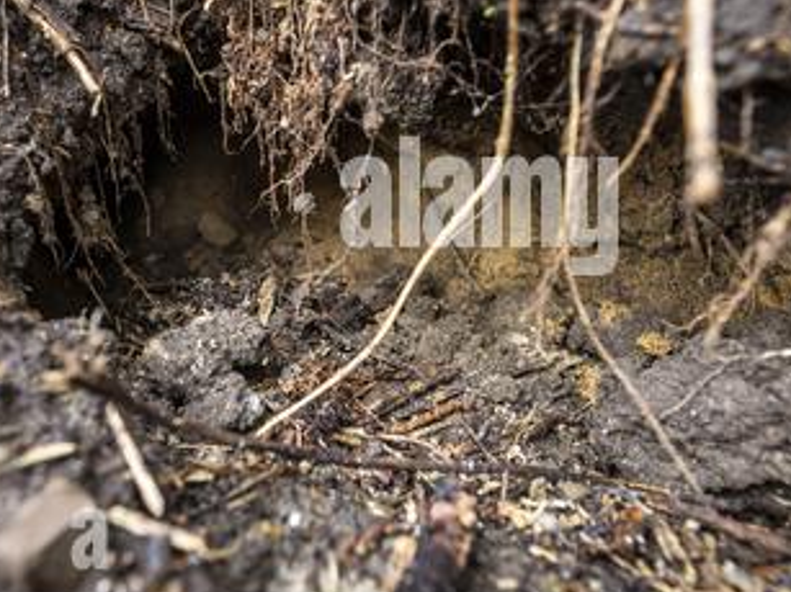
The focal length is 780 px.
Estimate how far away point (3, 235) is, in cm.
21.3
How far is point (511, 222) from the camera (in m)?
0.287
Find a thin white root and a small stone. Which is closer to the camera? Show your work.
Thin white root: pixel (629, 384), depth: about 21.4 cm
Small stone: pixel (42, 541), depth: about 14.9 cm
Depths: 14.9 < 21.4
Closer to the camera: small stone
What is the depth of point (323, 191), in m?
0.316
